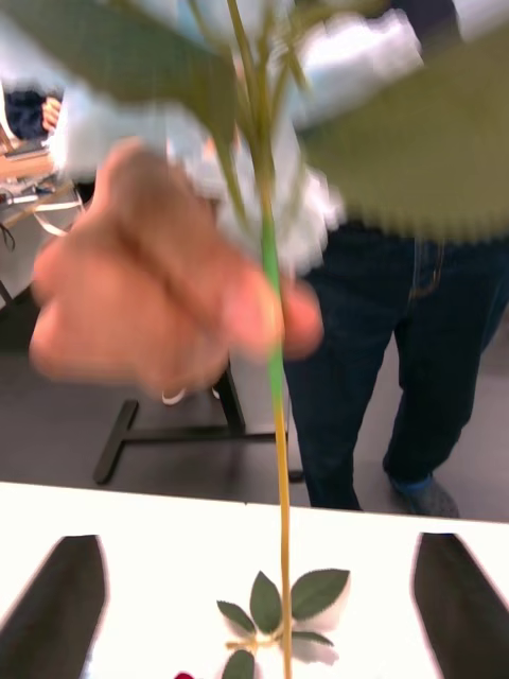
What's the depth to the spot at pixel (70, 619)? The spot at pixel (70, 619) sits about 88 mm away.
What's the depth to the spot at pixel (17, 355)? The spot at pixel (17, 355) sits about 2288 mm away.
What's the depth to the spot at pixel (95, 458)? The spot at pixel (95, 458) sits about 1606 mm away.
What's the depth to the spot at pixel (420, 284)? The spot at pixel (420, 284) sits about 584 mm away.
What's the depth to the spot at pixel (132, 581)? The spot at pixel (132, 581) sits about 470 mm away.
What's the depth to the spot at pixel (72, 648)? The spot at pixel (72, 648) sits about 88 mm away.
